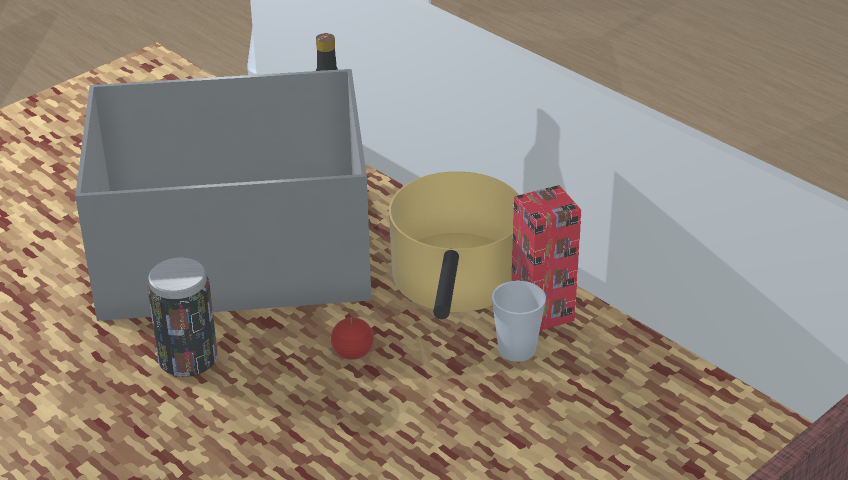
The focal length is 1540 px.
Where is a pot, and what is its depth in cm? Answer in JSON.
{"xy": [456, 225], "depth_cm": 238.7}
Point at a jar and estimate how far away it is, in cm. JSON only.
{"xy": [182, 317], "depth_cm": 206.4}
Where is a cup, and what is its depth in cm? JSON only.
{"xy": [518, 318], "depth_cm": 209.4}
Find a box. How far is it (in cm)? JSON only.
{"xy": [548, 249], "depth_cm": 212.4}
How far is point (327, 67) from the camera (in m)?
2.449
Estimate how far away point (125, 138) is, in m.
2.399
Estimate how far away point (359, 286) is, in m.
2.249
